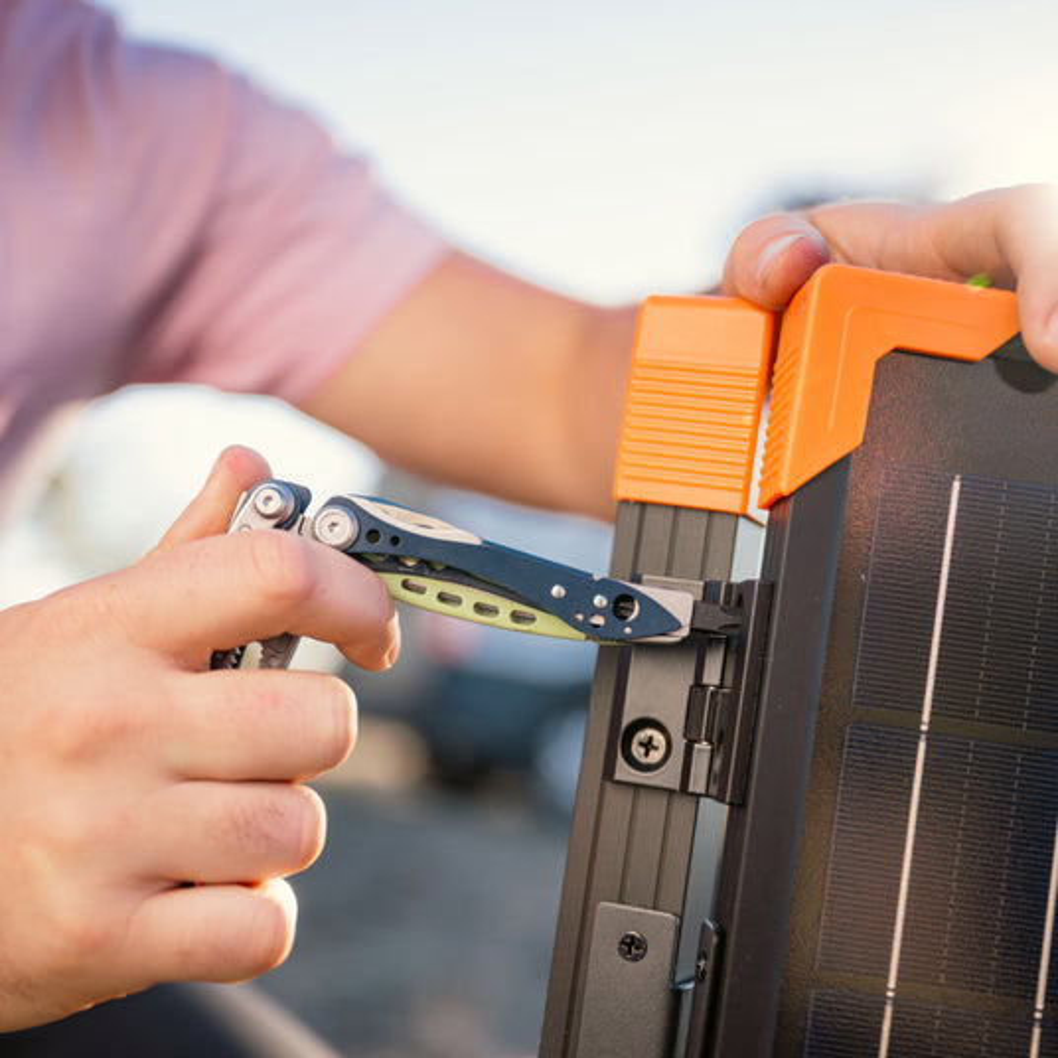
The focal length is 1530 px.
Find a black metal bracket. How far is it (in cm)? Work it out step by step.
Position in the image: (697, 695)
Edges: (664, 788), (737, 583)
Size in the image = √((737 - 664)² + (788 - 583)²) = 218 px
Physical size ≈ 4.9 cm
Depth = focal length · physical size / size in the image = 1530 · 4.9 / 218 = 34.4 cm
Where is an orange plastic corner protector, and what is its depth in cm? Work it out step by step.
Position in the image: (853, 352)
Edges: (760, 474), (958, 283)
Size in the image = √((958 - 760)² + (474 - 283)²) = 275 px
Physical size ≈ 6.0 cm
Depth = focal length · physical size / size in the image = 1530 · 6.0 / 275 = 33.4 cm
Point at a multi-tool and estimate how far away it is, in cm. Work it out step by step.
Position in the image: (470, 575)
Edges: (229, 528), (735, 630)
Size in the image = √((735 - 229)² + (630 - 528)²) = 516 px
Physical size ≈ 11.2 cm
Depth = focal length · physical size / size in the image = 1530 · 11.2 / 516 = 33.2 cm
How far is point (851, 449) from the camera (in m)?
0.336
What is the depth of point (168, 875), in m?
0.305
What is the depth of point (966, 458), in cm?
33.9
